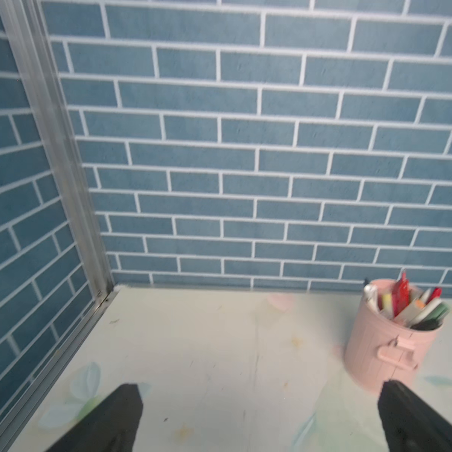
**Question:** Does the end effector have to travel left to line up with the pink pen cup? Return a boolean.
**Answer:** False

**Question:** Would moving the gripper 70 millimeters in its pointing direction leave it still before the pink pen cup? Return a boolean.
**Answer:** True

